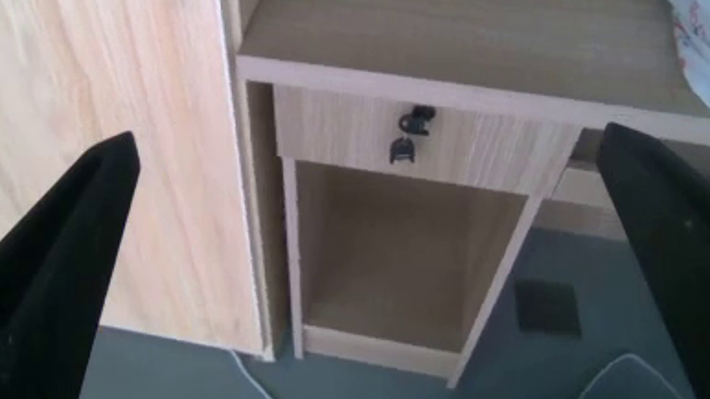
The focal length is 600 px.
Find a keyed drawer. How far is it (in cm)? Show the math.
Location: (503, 153)
Edge pixels: (276, 122), (565, 161)
Size in pixels = √((565 - 276)² + (161 - 122)²) = 292 px
Physical size ≈ 28.1 cm
Distance = focal length · physical size / size in pixels = 600 · 28.1 / 292 = 57.7 cm
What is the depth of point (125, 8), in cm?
51.8
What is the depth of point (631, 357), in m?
1.061
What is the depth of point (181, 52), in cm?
54.2
